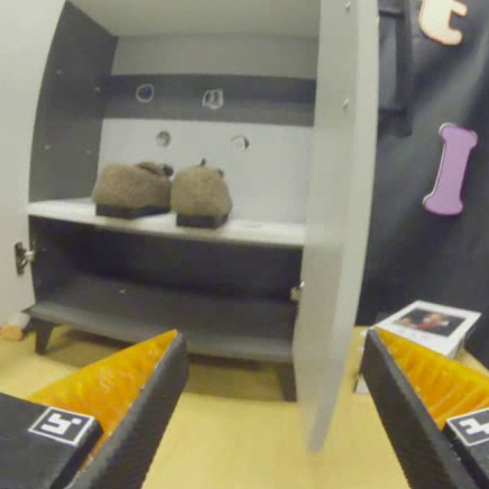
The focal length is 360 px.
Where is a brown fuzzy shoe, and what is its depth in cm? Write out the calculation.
Position in the image: (197, 190)
Endpoints: (171, 205), (228, 189)
Apparent size = sqrt((228 - 171)^2 + (205 - 189)^2) = 59 px
True size ≈ 7.9 cm
Depth = focal length * true size / apparent size = 360 * 7.9 / 59 = 48.2 cm
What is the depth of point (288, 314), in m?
0.64
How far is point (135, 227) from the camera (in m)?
0.48
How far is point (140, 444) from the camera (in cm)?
7.5
